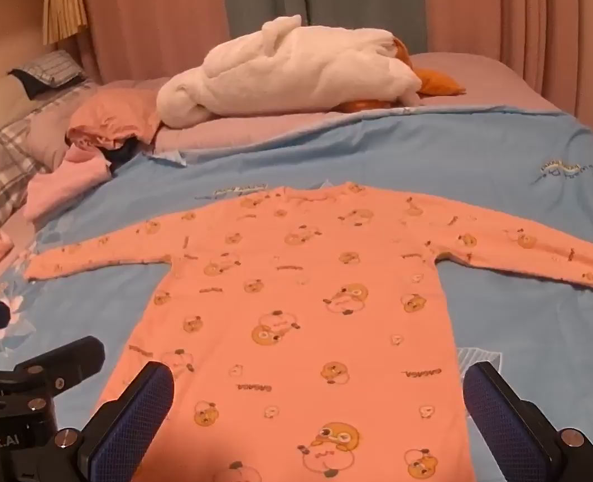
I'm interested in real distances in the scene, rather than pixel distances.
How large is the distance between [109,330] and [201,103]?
563 mm

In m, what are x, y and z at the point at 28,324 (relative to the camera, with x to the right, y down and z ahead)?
(-0.418, 0.117, 0.406)

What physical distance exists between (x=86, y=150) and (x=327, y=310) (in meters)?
0.769

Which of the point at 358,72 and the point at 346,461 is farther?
the point at 358,72

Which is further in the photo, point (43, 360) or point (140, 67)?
point (140, 67)

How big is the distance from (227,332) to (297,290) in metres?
0.091

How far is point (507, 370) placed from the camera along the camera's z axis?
259 mm

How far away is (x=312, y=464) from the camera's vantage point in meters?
0.226

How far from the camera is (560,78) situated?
0.988 m

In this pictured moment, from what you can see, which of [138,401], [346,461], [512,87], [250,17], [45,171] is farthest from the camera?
[250,17]

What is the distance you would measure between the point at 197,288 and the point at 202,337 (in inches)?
3.18

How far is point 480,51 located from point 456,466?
4.598ft

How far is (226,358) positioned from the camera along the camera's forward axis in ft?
1.063

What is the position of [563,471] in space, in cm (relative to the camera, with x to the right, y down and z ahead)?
(5.7, 4.9, 4.5)

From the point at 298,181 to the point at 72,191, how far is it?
1.810 ft

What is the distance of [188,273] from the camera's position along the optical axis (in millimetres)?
440

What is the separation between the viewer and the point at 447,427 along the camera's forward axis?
229 mm

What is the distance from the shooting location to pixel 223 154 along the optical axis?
0.685 meters

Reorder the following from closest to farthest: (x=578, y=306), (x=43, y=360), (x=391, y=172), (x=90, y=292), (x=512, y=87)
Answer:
1. (x=43, y=360)
2. (x=578, y=306)
3. (x=90, y=292)
4. (x=391, y=172)
5. (x=512, y=87)

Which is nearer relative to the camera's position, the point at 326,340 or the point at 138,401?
the point at 138,401

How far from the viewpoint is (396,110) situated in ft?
1.993

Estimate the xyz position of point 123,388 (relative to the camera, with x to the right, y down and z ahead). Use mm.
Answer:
(-181, 147, 302)

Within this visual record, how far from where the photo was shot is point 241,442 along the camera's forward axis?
9.83 inches
